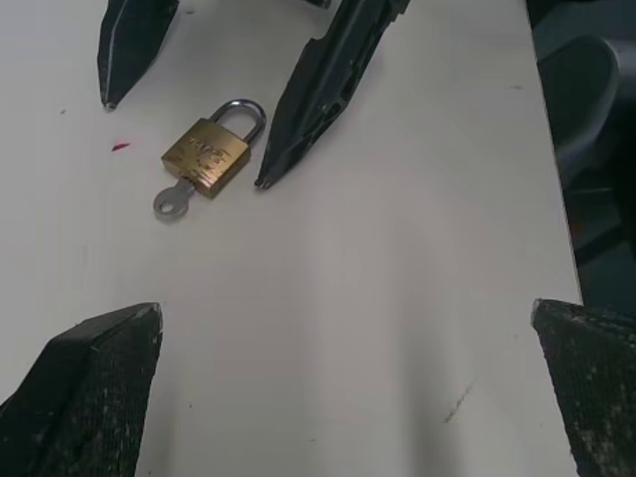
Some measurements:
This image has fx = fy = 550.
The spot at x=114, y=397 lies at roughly 7.7 centimeters from the camera.
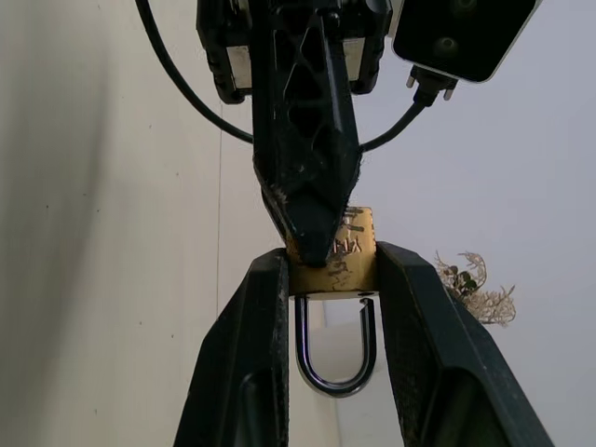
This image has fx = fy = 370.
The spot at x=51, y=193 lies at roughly 18.2 centimeters from the camera.
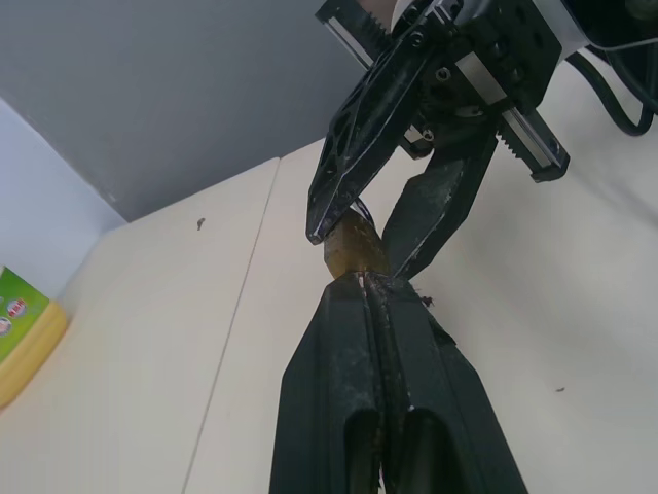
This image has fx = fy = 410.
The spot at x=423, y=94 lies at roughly 13.5 centimeters from the camera.
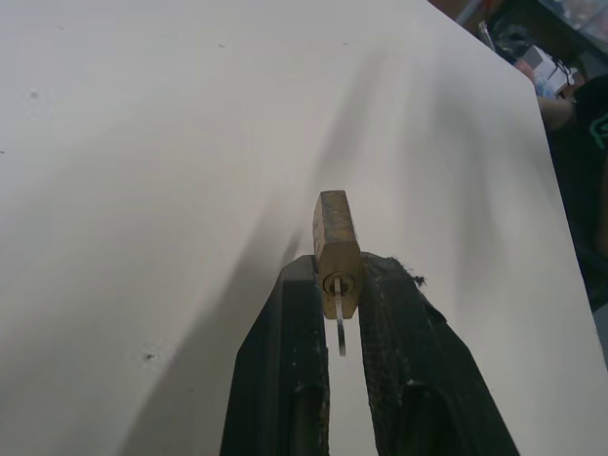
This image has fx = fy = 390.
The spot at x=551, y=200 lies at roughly 28.4 centimeters from the camera.
